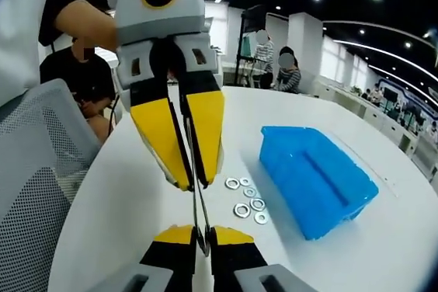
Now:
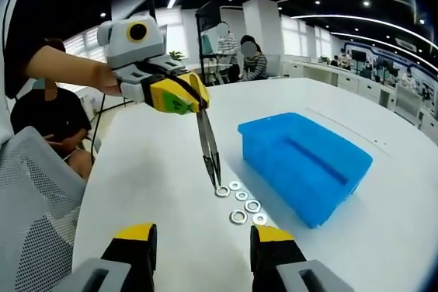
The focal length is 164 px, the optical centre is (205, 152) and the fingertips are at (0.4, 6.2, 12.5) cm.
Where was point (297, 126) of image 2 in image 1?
[316, 142]
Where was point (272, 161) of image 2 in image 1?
[285, 168]
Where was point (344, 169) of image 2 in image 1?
[349, 192]
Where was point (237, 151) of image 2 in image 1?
[255, 150]
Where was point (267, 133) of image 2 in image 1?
[287, 142]
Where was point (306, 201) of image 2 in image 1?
[308, 213]
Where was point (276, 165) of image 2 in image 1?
[289, 172]
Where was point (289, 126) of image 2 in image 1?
[308, 141]
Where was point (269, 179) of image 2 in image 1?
[279, 183]
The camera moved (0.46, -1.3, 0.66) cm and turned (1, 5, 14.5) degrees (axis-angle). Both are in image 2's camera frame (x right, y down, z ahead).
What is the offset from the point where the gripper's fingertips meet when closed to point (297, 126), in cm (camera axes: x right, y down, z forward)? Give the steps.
Match in image 1: (316, 142)
Lens distortion: too large to triangulate
Depth by eye ~ 24.6 cm
Right of the camera ~ 15.8 cm
Down from the camera ~ -4.5 cm
From the fingertips = (right, down, depth) - fingertips = (15.8, -4.5, 24.6) - (0.4, 6.2, 12.5) = (15.4, -10.7, 12.1) cm
Would closing now pinch that exact spot? no
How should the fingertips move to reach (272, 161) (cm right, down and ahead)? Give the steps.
Match in image 1: (285, 168)
Lens distortion: too large to triangulate
Depth by eye ~ 17.4 cm
Right of the camera ~ 7.6 cm
Down from the camera ~ 1.1 cm
From the fingertips = (right, down, depth) - fingertips = (7.6, 1.1, 17.4) - (0.4, 6.2, 12.5) = (7.2, -5.1, 4.9) cm
Would closing now pinch that exact spot? no
